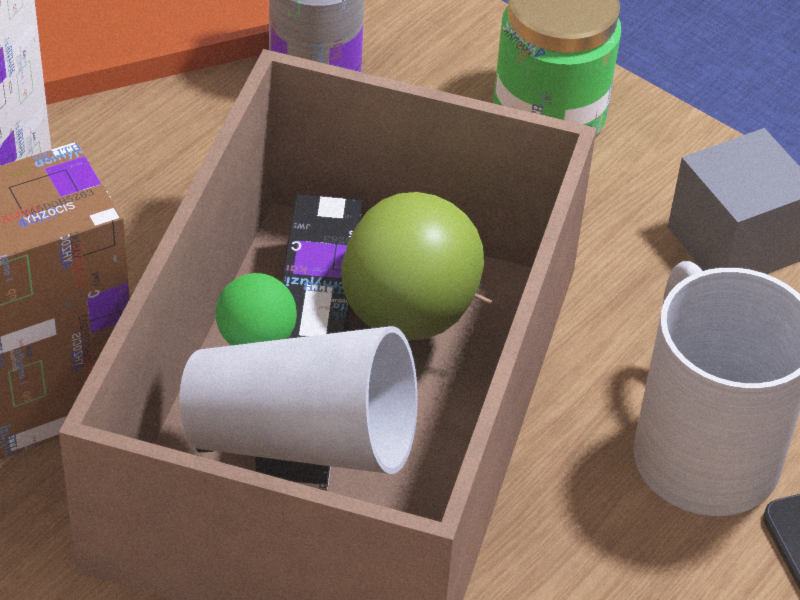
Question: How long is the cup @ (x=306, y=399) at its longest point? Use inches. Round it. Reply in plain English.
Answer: It's 5 inches long.

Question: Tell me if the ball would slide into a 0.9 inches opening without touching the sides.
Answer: no

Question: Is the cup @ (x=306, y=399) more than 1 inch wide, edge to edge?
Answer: yes

